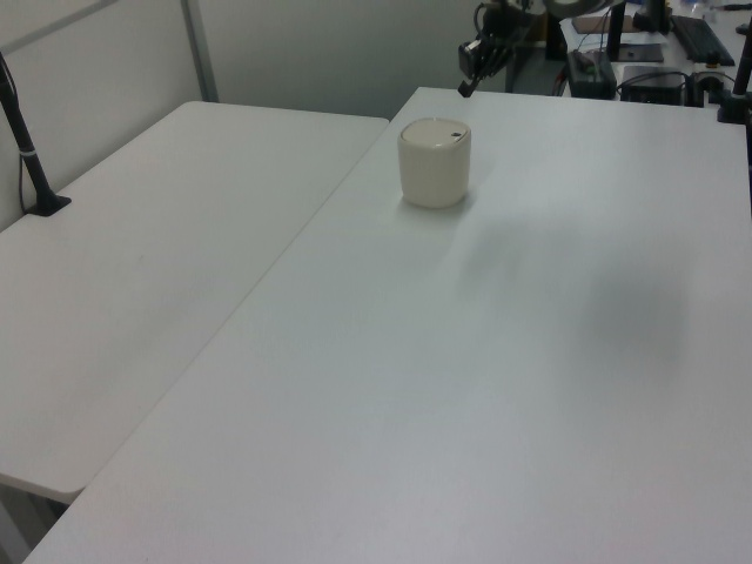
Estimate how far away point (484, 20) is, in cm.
112.7
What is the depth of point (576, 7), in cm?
94.5
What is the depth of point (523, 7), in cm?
107.5
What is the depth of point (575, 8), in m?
0.947
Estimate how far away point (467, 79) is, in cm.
120.6
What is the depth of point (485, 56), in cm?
116.0
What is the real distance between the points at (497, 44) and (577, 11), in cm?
21.4
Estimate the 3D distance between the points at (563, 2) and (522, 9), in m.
0.140
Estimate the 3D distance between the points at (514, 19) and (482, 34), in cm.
5.7
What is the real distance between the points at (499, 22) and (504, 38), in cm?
2.5
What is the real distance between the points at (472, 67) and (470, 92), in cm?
6.4
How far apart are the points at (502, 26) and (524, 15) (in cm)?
4.2
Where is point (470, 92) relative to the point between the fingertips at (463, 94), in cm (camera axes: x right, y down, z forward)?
1.0, 0.0, -1.4
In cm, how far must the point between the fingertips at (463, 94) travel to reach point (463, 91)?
1.9
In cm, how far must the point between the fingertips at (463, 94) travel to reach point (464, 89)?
2.2
